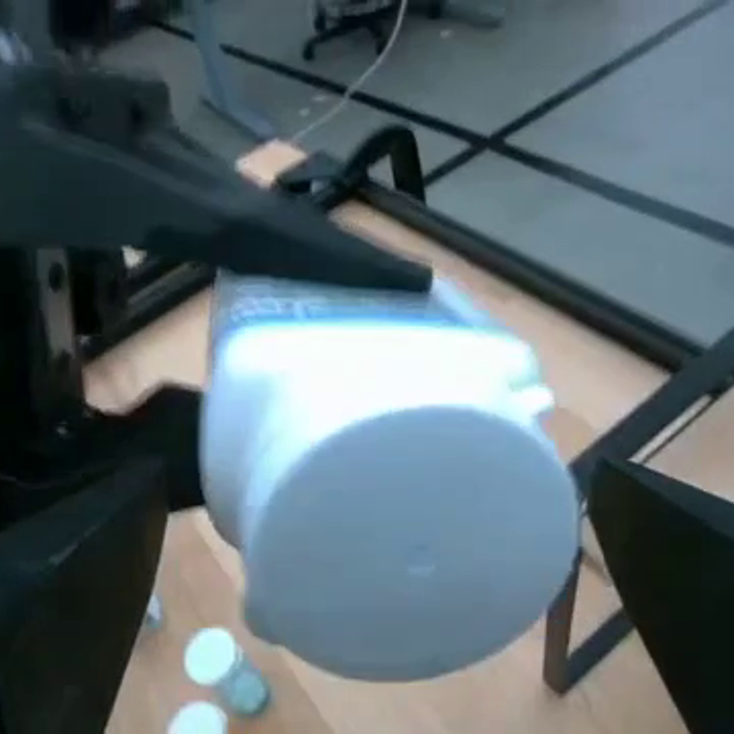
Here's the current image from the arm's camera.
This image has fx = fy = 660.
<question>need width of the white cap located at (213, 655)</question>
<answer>2.7 cm</answer>
